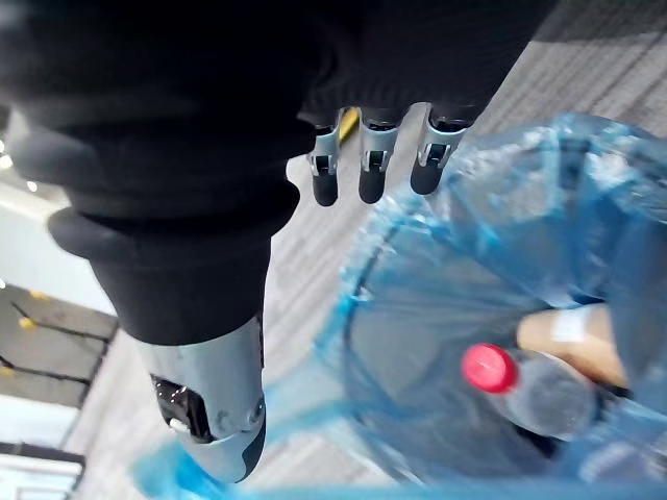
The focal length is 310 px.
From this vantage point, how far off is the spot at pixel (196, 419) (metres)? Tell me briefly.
The depth of the spot at pixel (196, 419) is 0.077 m.
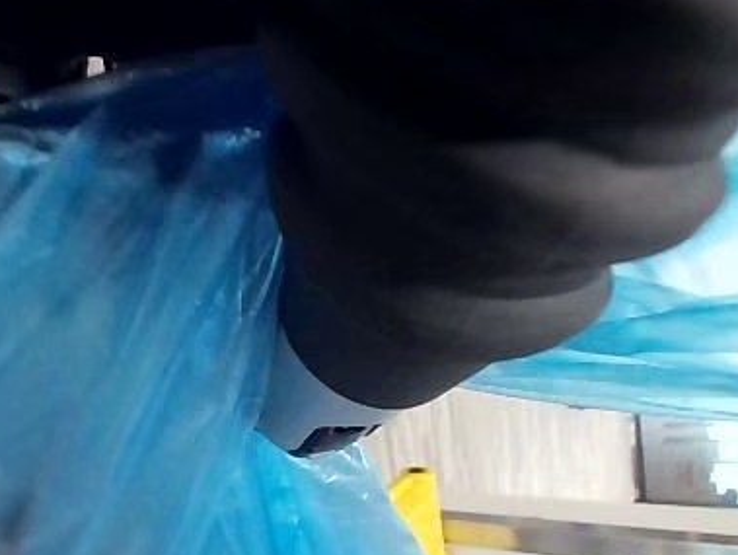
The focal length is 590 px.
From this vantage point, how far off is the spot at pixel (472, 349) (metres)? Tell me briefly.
The depth of the spot at pixel (472, 349) is 0.080 m.
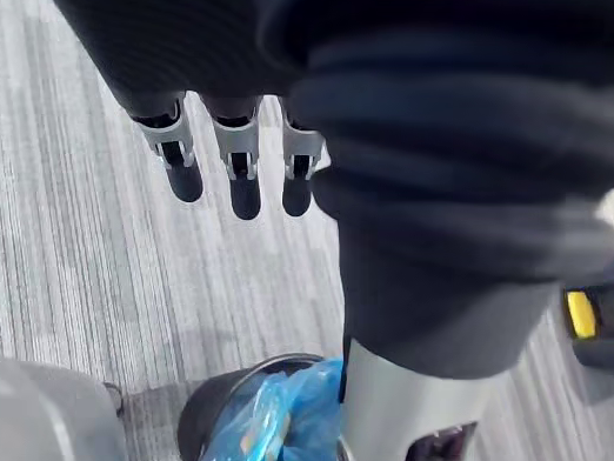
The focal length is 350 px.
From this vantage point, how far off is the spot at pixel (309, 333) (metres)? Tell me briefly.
The depth of the spot at pixel (309, 333) is 0.626 m.
